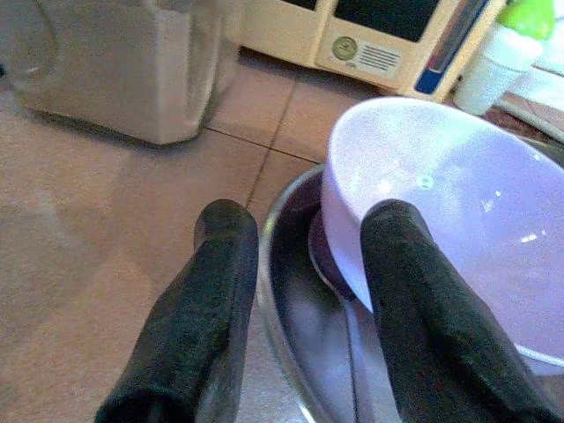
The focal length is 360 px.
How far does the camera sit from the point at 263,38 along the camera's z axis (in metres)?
0.285

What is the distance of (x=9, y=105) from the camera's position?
0.213 metres

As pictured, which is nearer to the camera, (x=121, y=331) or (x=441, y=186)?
(x=121, y=331)

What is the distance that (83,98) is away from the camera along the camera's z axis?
18.8cm

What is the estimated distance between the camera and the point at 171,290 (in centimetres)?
6.8

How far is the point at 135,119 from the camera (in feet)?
0.635

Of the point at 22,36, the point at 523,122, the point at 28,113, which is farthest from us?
the point at 523,122

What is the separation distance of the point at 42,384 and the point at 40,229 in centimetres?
7.2

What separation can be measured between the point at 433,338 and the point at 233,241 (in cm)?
4.5

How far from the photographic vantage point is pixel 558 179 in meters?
0.174

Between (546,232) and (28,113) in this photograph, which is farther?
(28,113)

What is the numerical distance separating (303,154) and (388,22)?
0.123 meters

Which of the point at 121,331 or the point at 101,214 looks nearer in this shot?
the point at 121,331

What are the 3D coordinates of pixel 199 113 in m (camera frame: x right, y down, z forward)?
(-0.049, -0.058, 0.205)

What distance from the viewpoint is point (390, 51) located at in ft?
0.914

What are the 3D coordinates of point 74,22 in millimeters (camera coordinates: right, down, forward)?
(-96, -87, 161)

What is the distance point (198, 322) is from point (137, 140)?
189 mm

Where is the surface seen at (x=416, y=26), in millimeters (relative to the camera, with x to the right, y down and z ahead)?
(100, -140, 264)

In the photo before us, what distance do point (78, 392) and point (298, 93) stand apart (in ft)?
0.827

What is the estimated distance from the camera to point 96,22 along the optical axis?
0.524 ft

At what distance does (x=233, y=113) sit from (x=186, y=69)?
80 mm

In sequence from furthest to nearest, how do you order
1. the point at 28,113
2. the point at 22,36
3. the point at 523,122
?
the point at 523,122
the point at 28,113
the point at 22,36

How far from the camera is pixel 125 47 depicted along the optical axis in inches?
6.54
